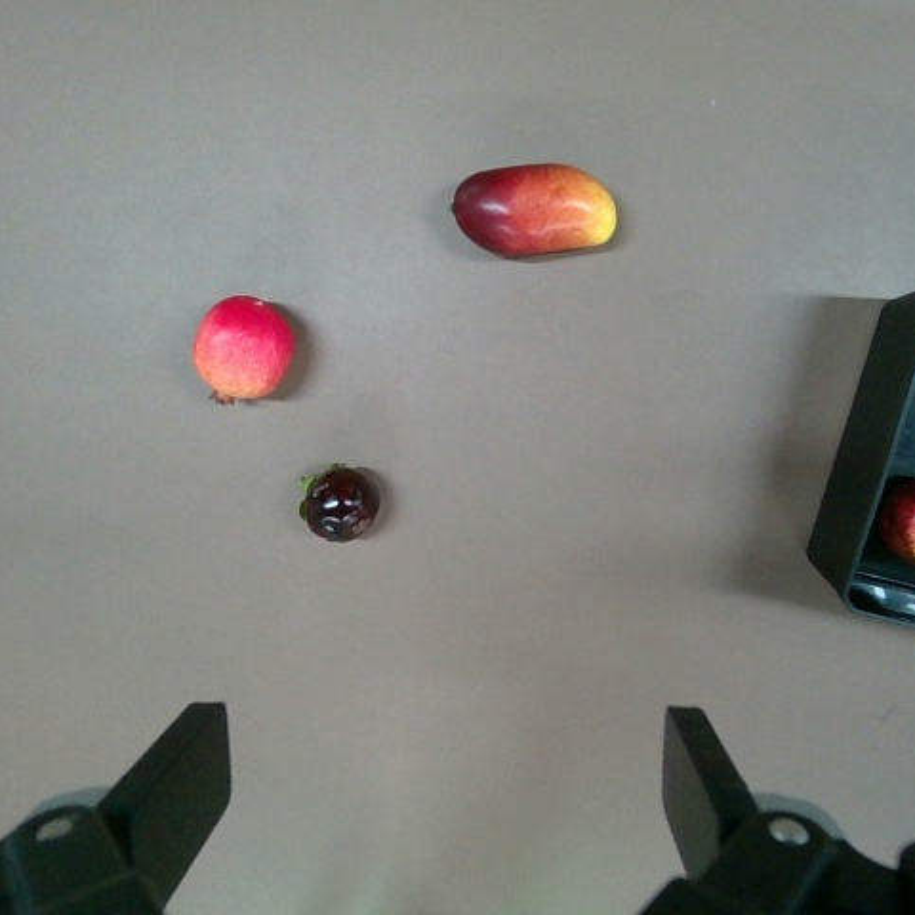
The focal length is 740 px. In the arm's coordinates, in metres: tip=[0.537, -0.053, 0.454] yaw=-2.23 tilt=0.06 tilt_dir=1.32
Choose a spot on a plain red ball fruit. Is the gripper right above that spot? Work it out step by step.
Plain red ball fruit: at (246, 338)
Going straight down, the gripper lands at: (512, 477)
Gap right in the picture ≈ -0.193 m
Gap up in the picture ≈ 0.116 m
Picture right, in the arm's axes = (cos(yaw), sin(yaw)) = (cos(-2.23), sin(-2.23)) = (-0.612, -0.790)
Picture up, in the arm's axes = (-sin(yaw), cos(yaw)) = (0.790, -0.612)
Move = gap right × picture right + gap up × picture up = -0.193 × (-0.612, -0.790) + 0.116 × (0.790, -0.612) = (0.210, 0.081) m
New position = tip + move = (0.537, -0.053) + (0.210, 0.081) = (0.747, 0.028) m
Distance to move = √(0.210² + 0.081²) = 0.225 m
Lined up (within 0.02 m)? 0.225 ≥ 0.02, so no
